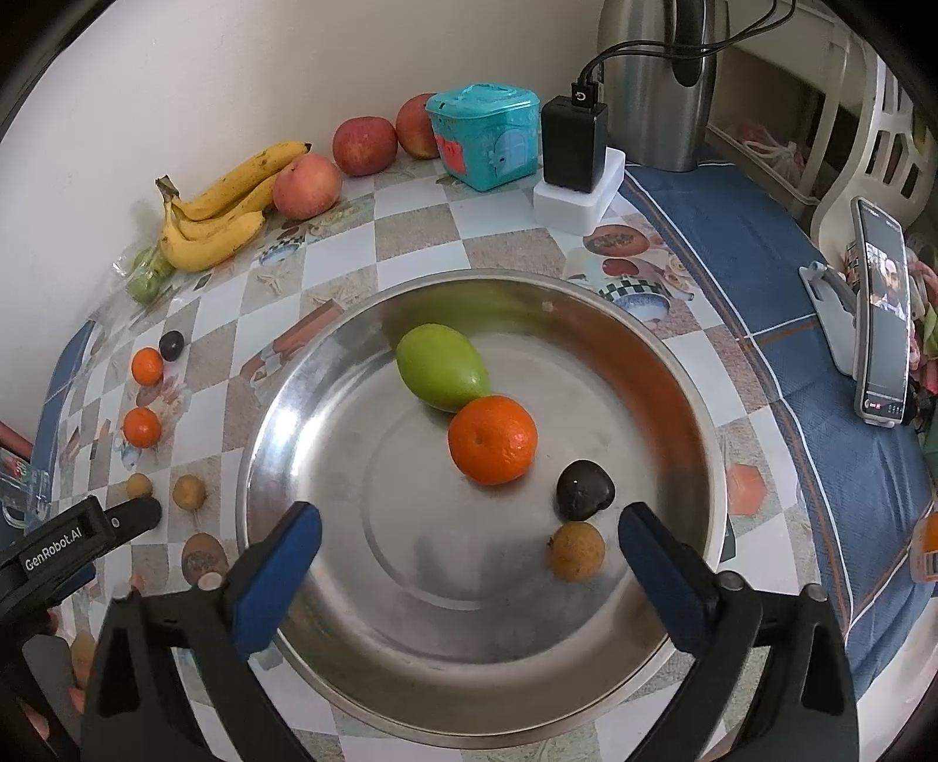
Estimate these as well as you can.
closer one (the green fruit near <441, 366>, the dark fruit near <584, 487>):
the dark fruit
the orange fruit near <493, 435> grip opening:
3.9 cm
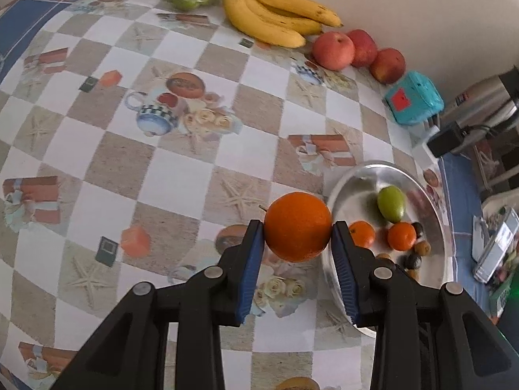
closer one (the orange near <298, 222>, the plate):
the orange
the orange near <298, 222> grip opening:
3.3 cm
